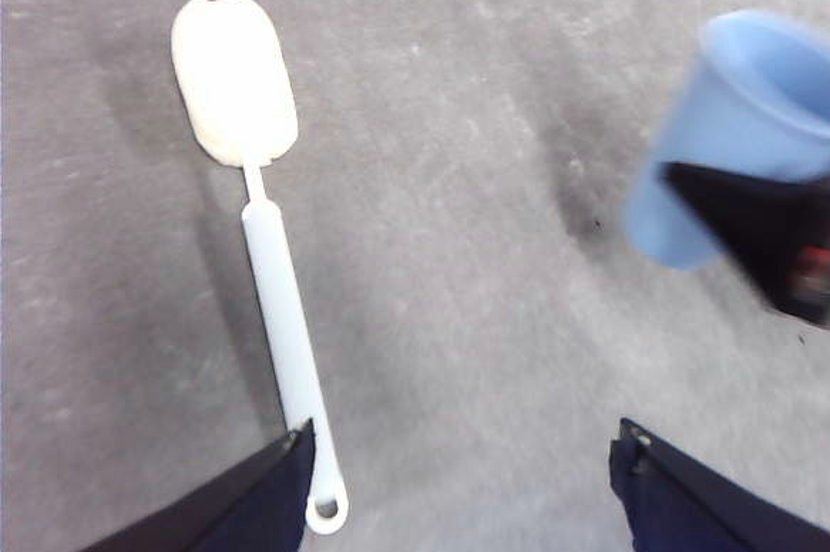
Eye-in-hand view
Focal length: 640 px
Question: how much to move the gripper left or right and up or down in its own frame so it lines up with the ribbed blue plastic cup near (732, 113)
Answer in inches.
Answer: Right by 4.5 in, up by 2.1 in.

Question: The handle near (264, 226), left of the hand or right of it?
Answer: Left.

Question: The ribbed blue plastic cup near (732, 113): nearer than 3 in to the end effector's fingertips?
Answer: No.

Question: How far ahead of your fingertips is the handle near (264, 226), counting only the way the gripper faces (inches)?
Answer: About 8.3 in.

